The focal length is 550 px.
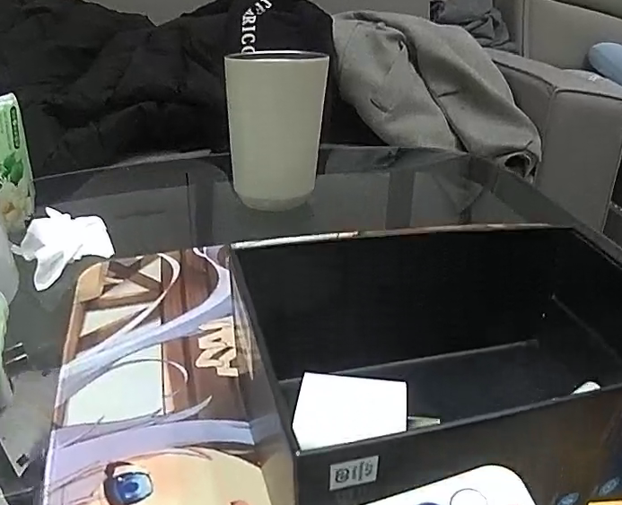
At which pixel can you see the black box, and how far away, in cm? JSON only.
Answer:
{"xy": [515, 426], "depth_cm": 13.9}

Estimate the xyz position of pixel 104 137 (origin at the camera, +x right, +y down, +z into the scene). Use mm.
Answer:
(-328, -195, 830)

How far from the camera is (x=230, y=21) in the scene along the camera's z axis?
2.835ft

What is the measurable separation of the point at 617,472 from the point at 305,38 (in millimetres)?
830

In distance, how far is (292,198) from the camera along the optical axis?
0.471 meters

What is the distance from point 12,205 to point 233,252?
315 mm

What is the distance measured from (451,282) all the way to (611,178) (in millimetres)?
894

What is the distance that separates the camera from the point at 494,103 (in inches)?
37.21

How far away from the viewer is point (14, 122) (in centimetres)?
41.3

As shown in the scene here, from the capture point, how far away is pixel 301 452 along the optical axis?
0.123 m

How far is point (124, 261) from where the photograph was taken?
0.382m

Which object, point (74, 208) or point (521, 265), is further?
point (74, 208)

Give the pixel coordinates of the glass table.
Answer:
(415, 185)

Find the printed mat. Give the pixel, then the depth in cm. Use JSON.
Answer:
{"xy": [155, 426], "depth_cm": 23.2}

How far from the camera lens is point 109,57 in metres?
0.950

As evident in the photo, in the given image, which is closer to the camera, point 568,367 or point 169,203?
point 568,367

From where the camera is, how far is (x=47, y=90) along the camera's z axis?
84.9 cm

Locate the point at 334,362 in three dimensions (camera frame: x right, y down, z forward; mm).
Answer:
(11, 52, 259)

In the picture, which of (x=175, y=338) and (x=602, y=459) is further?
(x=175, y=338)

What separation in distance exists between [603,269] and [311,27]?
755 mm
